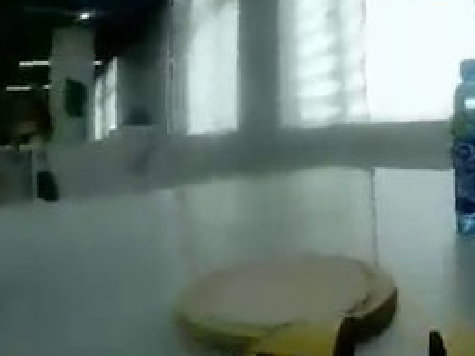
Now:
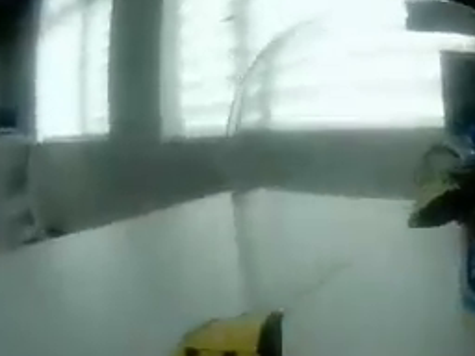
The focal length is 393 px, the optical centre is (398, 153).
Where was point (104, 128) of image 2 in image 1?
[231, 123]
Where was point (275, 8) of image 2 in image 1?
[373, 6]
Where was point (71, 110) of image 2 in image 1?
[201, 108]
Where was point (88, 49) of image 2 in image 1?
[213, 52]
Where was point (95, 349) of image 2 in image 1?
[147, 232]
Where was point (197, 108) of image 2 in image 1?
[311, 101]
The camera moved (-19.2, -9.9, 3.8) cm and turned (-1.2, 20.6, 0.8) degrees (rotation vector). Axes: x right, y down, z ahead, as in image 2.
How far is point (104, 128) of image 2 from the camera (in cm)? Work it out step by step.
In image 1: (231, 123)
Lens distortion: too large to triangulate
Depth by eye ≈ 208.5 cm
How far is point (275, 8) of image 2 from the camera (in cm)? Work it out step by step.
In image 1: (373, 6)
Lens distortion: too large to triangulate
Depth by eye ≈ 168.3 cm
